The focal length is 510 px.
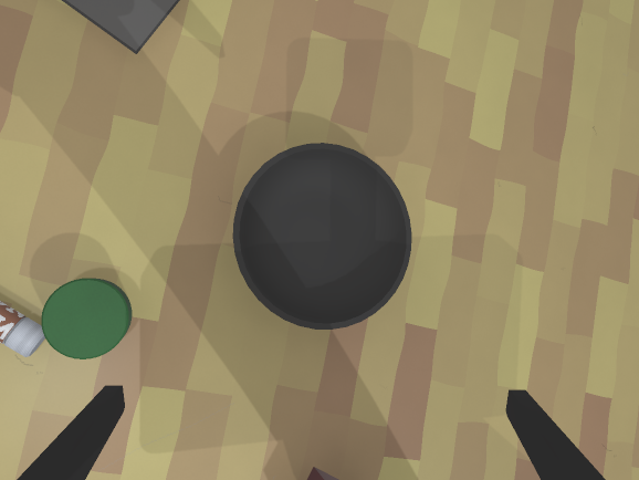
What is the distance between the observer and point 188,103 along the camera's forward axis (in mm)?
255

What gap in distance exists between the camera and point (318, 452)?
0.260 meters

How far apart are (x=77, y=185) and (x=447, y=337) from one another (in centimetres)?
20.7

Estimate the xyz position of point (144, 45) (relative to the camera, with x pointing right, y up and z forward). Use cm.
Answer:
(-8.6, 9.5, 25.1)

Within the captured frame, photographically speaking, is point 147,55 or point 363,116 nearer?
point 147,55

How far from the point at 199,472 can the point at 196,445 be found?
0.013 m

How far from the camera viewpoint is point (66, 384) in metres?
0.229

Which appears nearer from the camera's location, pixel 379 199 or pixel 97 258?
pixel 97 258

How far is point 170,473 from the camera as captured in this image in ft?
0.784

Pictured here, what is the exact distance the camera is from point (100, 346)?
0.701 feet

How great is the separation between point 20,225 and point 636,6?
399 millimetres

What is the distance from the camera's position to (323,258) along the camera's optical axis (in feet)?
0.868

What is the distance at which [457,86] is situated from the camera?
11.83 inches

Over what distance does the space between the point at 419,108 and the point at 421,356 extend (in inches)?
5.51

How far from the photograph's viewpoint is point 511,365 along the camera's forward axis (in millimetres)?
297

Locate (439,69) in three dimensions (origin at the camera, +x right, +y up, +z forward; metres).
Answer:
(0.070, 0.100, 0.298)
